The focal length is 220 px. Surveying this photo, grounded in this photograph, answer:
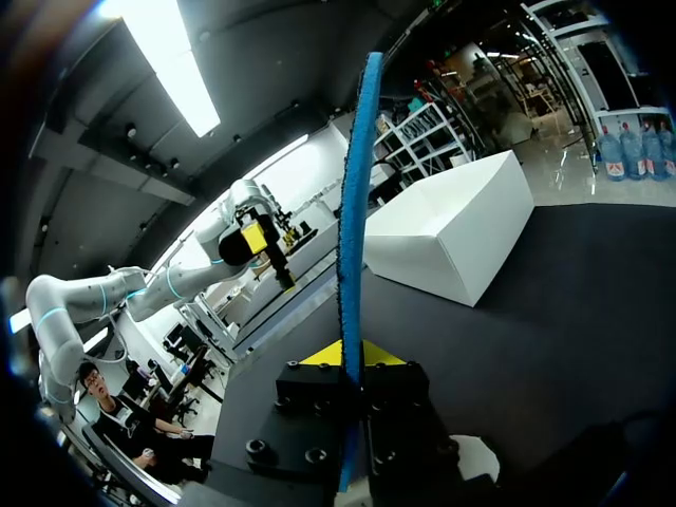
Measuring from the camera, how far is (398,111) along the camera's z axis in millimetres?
2990

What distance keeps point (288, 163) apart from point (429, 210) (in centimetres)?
440.0

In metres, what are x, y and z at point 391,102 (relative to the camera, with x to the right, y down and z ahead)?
(0.608, -2.548, 2.915)

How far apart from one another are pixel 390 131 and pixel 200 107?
131.47 inches

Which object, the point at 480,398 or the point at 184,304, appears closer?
the point at 480,398

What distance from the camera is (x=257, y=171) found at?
4.058 meters

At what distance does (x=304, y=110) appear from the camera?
13.546 ft

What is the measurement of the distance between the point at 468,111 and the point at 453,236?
3358mm

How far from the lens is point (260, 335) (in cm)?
100.4

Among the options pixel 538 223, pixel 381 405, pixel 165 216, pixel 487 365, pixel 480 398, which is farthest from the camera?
pixel 165 216

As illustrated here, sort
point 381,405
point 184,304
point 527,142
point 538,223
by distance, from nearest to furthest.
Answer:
point 381,405, point 538,223, point 184,304, point 527,142

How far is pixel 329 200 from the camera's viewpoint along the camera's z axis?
4.120 m

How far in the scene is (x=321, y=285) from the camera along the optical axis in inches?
42.83

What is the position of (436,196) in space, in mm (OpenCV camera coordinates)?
(250, -190, 619)

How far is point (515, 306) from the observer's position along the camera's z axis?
247 mm

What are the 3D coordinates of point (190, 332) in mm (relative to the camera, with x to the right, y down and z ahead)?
(-1597, 707, 1658)

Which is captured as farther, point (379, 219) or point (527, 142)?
point (527, 142)

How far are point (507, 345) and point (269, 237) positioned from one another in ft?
1.289

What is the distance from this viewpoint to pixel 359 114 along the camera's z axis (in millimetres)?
69

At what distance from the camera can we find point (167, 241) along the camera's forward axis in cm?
362.3

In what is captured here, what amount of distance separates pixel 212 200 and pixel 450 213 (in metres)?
4.759

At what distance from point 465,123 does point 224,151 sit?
14.877 feet
